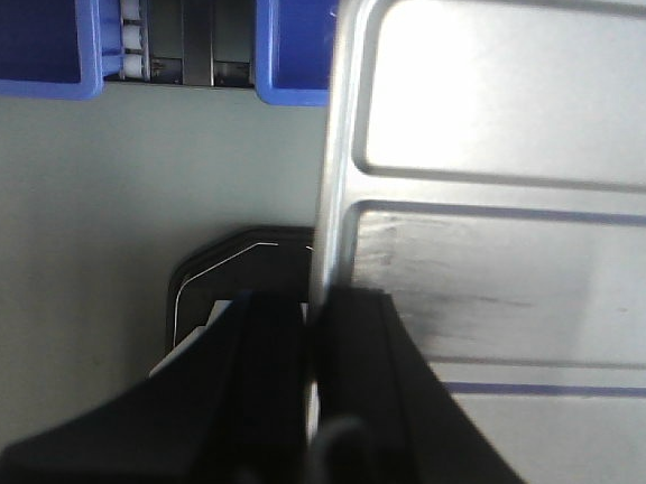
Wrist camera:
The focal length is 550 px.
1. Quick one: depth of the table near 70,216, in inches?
It's about 35.1in away.
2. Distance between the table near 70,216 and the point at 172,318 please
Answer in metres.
About 0.236m.
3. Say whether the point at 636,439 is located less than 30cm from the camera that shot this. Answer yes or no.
yes
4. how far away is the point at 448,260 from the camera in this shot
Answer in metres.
It's 0.127m away.
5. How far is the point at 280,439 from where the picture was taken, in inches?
It's 3.1in away.
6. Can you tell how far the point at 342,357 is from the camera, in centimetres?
Depth: 9.1cm.
